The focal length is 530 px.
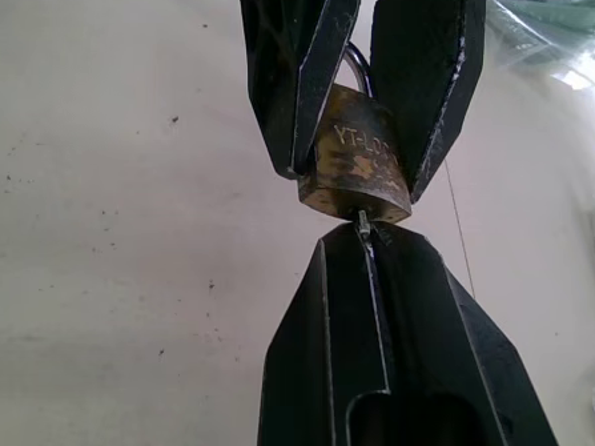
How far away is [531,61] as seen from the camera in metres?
0.446

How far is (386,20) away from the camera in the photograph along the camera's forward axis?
0.384 ft

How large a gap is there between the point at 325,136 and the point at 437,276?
0.111 ft

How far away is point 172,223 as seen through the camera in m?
0.184

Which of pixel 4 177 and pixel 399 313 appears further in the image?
pixel 4 177

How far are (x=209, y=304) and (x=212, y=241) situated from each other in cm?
2.4

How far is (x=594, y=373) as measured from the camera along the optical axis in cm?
32.2

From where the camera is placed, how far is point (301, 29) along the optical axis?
8.5 cm

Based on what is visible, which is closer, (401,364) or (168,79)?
(401,364)

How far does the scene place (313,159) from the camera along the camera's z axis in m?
0.092

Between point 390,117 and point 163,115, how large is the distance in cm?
12.0

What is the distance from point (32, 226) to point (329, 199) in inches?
4.05

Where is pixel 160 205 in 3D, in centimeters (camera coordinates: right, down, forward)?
(-4.8, -0.6, 18.4)

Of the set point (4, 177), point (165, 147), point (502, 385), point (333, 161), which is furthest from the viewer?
point (165, 147)

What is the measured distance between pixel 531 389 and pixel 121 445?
0.121 metres

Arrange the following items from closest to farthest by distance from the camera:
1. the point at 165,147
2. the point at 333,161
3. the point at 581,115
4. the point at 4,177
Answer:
the point at 333,161 < the point at 4,177 < the point at 165,147 < the point at 581,115

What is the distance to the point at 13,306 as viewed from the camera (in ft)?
0.459

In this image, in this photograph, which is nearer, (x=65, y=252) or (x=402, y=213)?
(x=402, y=213)

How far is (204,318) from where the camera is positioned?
178 millimetres

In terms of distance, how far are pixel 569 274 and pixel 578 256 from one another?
2.7 centimetres

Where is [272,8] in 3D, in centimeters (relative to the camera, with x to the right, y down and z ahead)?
(-0.4, -3.8, 9.2)

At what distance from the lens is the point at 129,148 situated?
185 mm

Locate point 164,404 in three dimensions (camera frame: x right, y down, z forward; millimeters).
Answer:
(-40, 55, 157)
